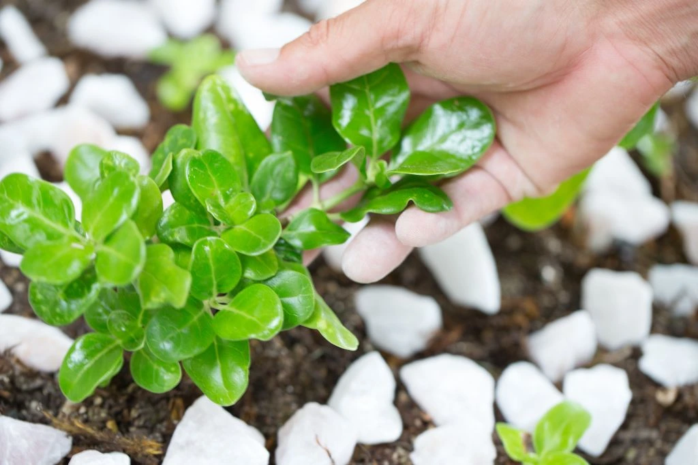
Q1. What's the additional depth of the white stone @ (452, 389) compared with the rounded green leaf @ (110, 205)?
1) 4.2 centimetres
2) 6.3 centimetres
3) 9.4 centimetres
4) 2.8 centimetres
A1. 3) 9.4 centimetres

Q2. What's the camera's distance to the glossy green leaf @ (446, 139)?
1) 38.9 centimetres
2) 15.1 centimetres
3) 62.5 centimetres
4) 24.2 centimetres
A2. 1) 38.9 centimetres

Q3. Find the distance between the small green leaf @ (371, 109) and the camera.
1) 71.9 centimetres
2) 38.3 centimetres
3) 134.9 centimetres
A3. 2) 38.3 centimetres

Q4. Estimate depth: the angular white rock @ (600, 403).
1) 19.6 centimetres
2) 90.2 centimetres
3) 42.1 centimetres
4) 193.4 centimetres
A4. 3) 42.1 centimetres

